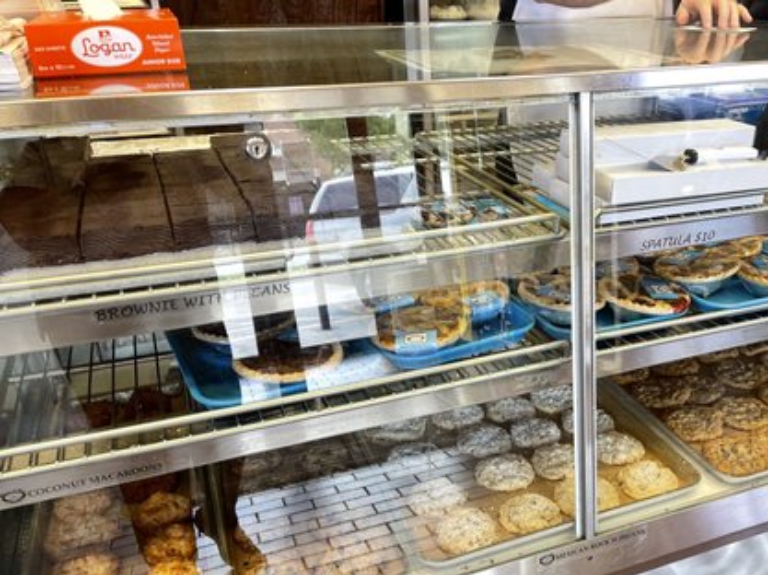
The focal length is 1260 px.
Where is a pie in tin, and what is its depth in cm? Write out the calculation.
Pixel: (288, 362)
Endpoints: (232, 367), (343, 354)
Size in the image = sqrt((343 - 232)^2 + (367 - 354)^2) = 112 px
Real size: about 15.1 cm
Distance = focal length * real size / size in the image = 1260 * 15.1 / 112 = 169.9 cm
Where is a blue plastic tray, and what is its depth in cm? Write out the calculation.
Pixel: (242, 389)
Endpoints: (181, 373), (395, 371)
Size in the image = sqrt((395 - 181)^2 + (373 - 371)^2) = 214 px
Real size: about 29.2 cm
Distance = focal length * real size / size in the image = 1260 * 29.2 / 214 = 171.9 cm
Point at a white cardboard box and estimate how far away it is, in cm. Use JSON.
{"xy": [686, 181], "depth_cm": 177.3}
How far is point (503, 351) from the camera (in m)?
1.800
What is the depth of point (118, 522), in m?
1.829
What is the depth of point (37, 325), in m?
1.458
